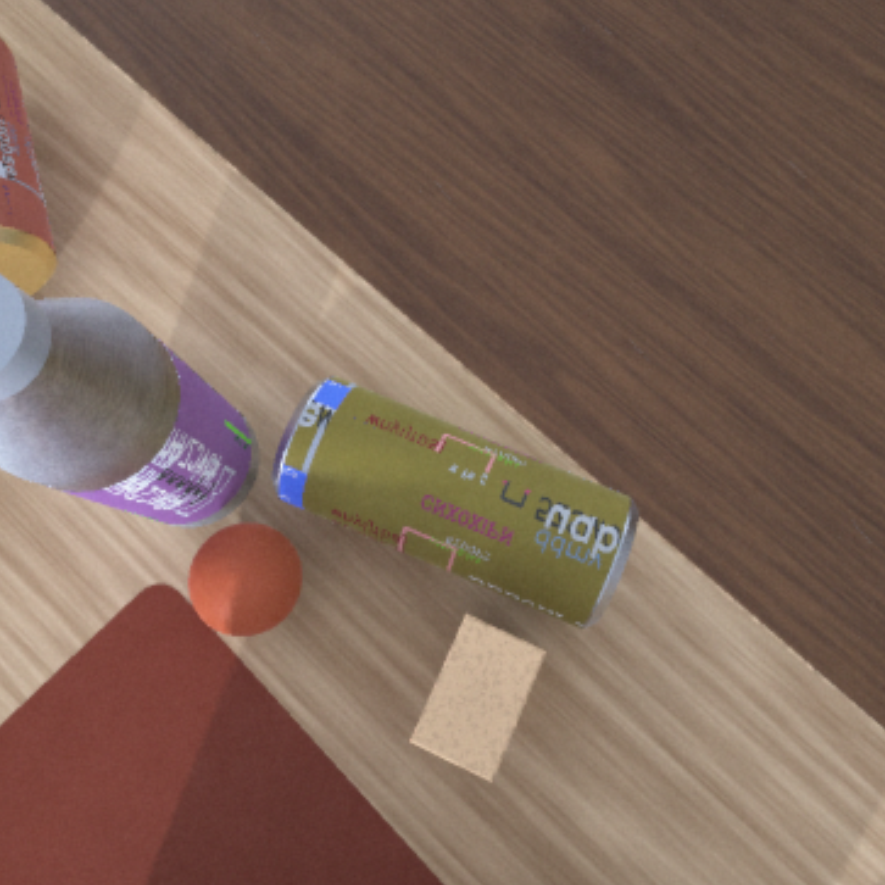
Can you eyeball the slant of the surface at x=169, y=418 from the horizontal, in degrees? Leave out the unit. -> 90
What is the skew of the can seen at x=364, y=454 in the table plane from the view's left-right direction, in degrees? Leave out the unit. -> 23
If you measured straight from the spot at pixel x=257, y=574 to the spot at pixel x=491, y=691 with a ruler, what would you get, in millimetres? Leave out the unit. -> 110
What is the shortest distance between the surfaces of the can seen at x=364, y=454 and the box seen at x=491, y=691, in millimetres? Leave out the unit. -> 12
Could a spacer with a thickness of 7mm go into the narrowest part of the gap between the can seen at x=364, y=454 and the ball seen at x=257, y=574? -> Yes.
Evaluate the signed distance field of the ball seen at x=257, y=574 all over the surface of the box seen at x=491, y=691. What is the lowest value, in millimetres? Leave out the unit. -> 62
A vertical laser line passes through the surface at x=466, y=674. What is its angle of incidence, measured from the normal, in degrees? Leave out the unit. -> 0
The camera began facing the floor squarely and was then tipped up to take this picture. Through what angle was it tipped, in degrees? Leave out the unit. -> 11
